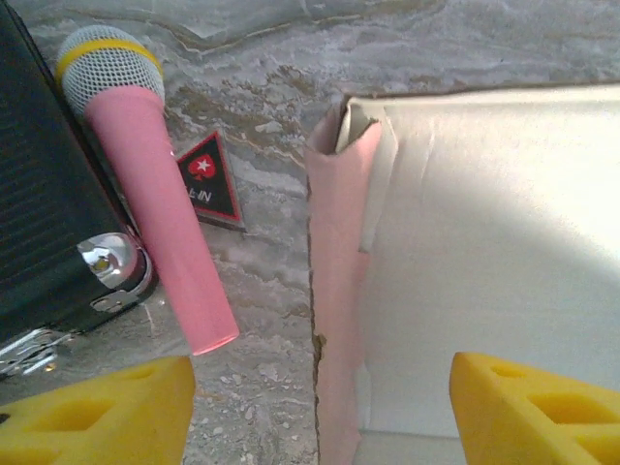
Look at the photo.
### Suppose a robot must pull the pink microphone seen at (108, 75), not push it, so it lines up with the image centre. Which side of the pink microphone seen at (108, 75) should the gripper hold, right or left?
right

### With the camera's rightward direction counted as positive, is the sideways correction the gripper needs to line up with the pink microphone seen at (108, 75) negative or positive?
negative

